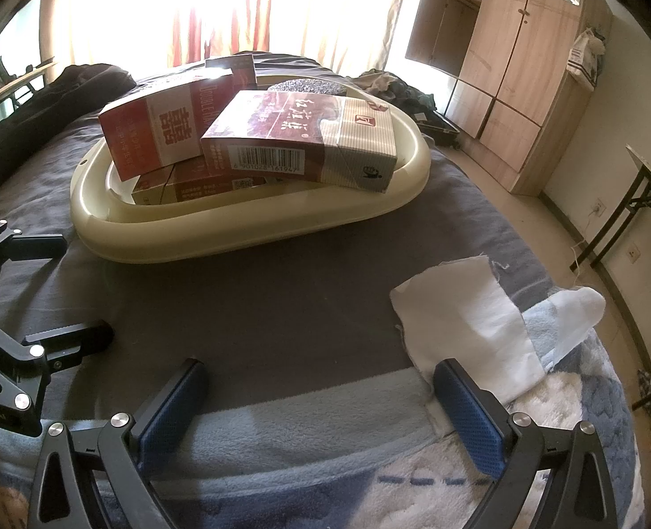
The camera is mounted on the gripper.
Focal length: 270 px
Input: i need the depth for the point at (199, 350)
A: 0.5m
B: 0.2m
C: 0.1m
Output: C
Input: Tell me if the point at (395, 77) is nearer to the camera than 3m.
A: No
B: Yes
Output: B
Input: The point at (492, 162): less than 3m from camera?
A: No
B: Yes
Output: B
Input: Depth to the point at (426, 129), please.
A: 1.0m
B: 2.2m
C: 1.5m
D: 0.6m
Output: C
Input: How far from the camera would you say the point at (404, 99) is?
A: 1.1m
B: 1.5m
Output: B
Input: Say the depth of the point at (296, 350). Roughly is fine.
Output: 0.1m
